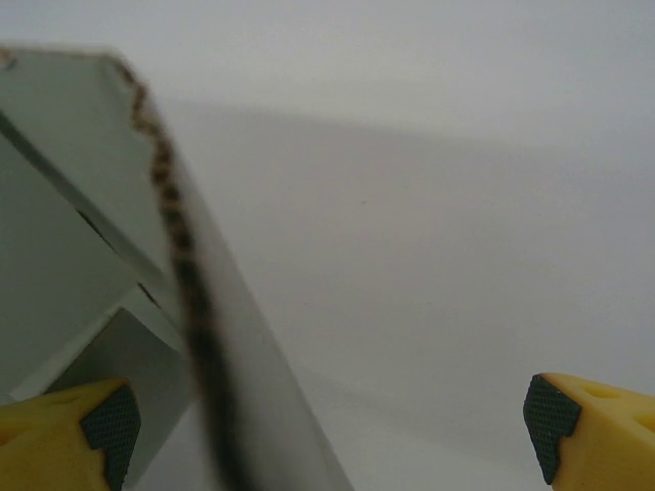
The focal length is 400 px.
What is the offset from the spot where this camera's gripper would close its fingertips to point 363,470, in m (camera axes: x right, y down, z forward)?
(0.014, 0.064, 0.082)

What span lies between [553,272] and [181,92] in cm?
29.8

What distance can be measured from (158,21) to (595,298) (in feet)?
1.391

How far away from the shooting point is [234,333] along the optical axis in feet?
0.706

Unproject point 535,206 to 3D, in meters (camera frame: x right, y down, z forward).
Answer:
(0.114, -0.022, 0.220)

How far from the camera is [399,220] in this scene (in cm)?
23.1

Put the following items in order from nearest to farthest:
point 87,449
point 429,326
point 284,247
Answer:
point 87,449, point 429,326, point 284,247

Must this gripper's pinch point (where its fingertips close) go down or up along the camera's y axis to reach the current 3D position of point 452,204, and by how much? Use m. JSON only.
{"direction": "up", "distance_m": 0.059}

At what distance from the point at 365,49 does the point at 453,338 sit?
0.753ft

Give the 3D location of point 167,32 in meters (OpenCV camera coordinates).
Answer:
(-0.151, -0.198, 0.369)

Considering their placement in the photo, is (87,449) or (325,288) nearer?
(87,449)

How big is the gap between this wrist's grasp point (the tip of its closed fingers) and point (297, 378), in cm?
11.1

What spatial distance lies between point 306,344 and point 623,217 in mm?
179

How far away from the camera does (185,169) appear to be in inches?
11.05

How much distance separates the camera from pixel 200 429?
0.195m

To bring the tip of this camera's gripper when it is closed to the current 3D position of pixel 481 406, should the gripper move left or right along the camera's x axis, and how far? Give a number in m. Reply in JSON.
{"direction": "right", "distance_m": 0.067}

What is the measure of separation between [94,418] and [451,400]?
0.493 feet

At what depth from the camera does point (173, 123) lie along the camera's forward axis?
1.008 ft

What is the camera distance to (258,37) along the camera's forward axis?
13.41 inches

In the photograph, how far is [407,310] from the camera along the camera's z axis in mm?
206

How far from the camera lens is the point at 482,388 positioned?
182mm

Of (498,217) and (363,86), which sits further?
(363,86)

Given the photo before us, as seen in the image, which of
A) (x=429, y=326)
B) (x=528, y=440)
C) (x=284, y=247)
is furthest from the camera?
(x=284, y=247)

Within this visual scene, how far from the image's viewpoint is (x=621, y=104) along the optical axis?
0.794ft

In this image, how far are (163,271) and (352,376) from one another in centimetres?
13.1

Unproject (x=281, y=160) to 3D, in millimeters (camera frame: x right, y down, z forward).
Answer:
(-32, -57, 269)
